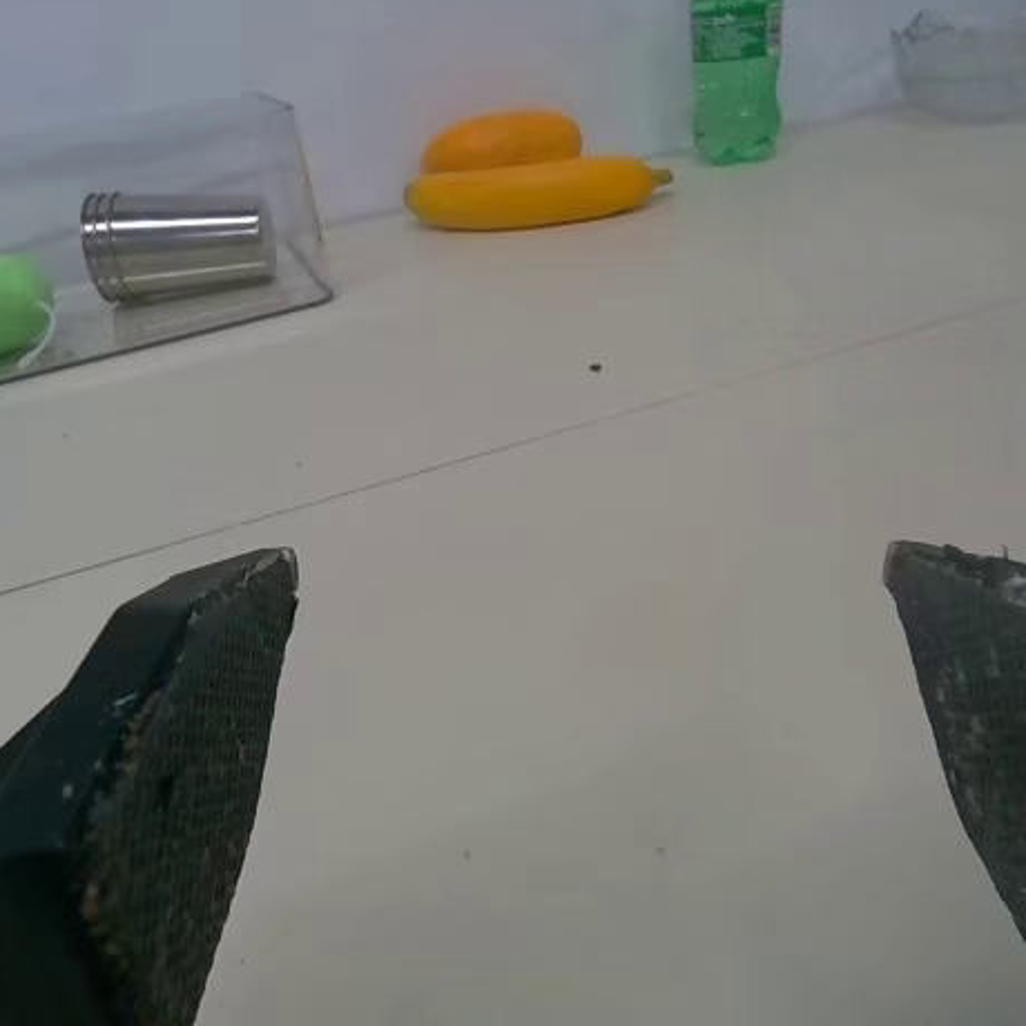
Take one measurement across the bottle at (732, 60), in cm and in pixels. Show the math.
Actual size ≈ 5.7 cm
Opposite edges: (694, 60), (779, 60)
Size in the image = 779 - 694 = 85 px
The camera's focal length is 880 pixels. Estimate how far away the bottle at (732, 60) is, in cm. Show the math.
Distance = focal length * actual size / size in the image = 880 * 5.7 / 85 = 59.0 cm
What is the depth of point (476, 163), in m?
0.588
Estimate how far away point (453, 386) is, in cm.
34.1
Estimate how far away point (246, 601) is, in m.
0.087
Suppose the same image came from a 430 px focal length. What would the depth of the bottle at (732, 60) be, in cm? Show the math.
Distance = focal length * actual size / size in the image = 430 * 5.7 / 85 = 28.8 cm
